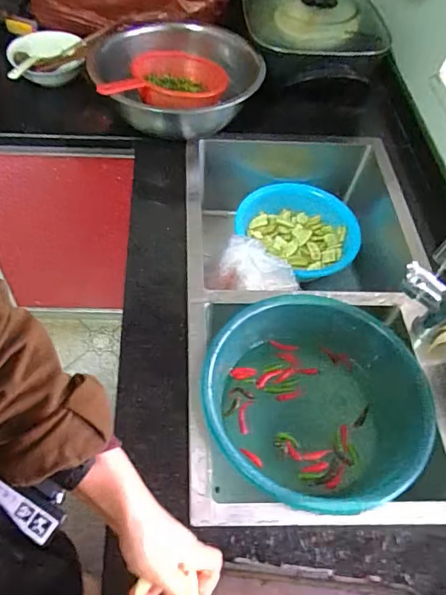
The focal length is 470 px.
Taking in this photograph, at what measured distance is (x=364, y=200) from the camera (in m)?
1.084

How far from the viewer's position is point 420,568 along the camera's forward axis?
0.537 metres

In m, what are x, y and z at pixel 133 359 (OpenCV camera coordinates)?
(-0.131, 0.090, 0.668)

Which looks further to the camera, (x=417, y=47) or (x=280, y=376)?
(x=417, y=47)

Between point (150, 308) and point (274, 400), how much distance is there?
9.32 inches

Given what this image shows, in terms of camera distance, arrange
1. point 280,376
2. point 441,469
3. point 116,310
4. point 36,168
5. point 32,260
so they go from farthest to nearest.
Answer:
point 116,310 > point 32,260 > point 36,168 > point 280,376 > point 441,469

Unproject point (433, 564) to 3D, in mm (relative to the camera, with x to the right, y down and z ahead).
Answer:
(241, 306, 543)

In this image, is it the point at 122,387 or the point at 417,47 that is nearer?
the point at 122,387

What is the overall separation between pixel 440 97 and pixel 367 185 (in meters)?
0.207

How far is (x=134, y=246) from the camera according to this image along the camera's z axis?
2.550ft

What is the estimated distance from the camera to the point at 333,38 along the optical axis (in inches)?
39.01

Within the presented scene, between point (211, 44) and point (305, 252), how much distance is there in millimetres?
462

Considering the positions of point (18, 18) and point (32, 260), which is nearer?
point (18, 18)

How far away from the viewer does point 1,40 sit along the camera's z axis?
111.4 centimetres

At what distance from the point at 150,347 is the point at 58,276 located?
75.8 centimetres

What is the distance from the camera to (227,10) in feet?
3.397

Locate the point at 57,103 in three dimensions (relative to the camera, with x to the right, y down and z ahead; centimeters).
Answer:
(-36.4, -42.5, 102.0)

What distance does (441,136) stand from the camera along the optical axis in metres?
0.978

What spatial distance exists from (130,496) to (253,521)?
0.222 meters

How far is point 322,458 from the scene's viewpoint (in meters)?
0.672

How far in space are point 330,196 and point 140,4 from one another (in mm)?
621

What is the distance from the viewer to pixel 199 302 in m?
0.724

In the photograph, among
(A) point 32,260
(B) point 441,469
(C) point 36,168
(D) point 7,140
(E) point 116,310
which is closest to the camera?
(B) point 441,469
